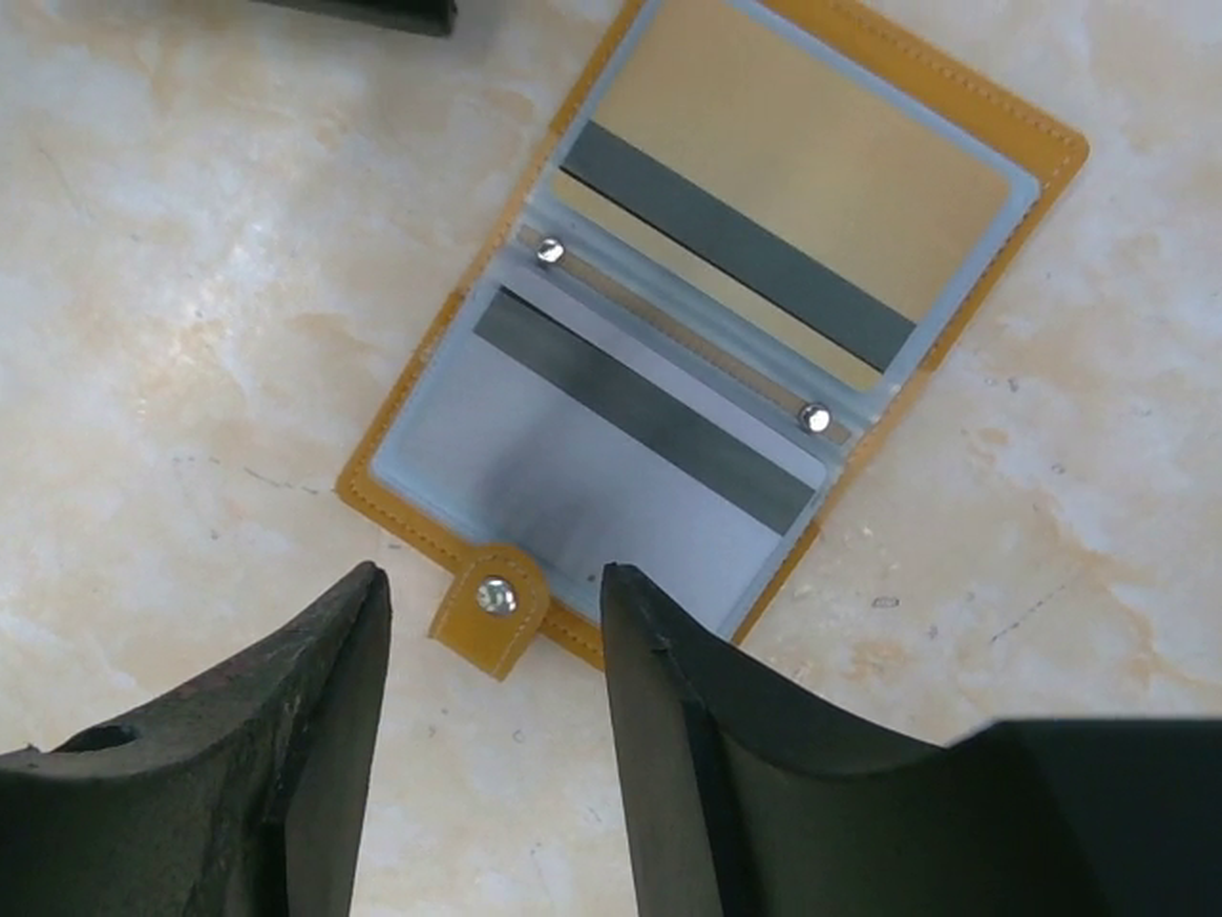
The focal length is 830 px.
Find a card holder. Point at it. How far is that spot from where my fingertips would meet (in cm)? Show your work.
Where the fingertips would meet: at (497, 578), depth ~ 14.9 cm
Card holder: at (791, 186), depth ~ 18.1 cm
Ahead = object depth - fingertip depth = 18.1 - 14.9 = 3.2 cm
Right of the fingertips ~ 6.4 cm
Down from the fingertips ~ -8.1 cm
Distance = sqrt(ahead**2 + right**2 + down**2) = sqrt(3.2**2 + 6.4**2 + (-8.1)**2) = 10.8 cm
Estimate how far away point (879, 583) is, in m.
0.20
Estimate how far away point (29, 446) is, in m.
0.22
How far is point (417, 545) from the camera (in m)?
0.21
